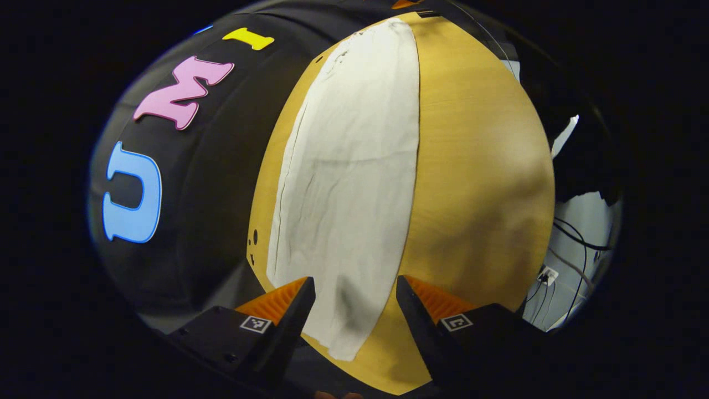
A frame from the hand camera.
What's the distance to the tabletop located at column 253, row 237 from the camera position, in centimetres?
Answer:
50.2 cm
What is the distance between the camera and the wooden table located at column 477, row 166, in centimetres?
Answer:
10.5 cm
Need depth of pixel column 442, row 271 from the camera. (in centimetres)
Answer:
11.3 cm
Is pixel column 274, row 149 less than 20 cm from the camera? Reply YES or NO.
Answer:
NO
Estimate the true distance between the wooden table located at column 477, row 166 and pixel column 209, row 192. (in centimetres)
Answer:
64.1 cm
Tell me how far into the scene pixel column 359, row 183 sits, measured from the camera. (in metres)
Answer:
0.190 m
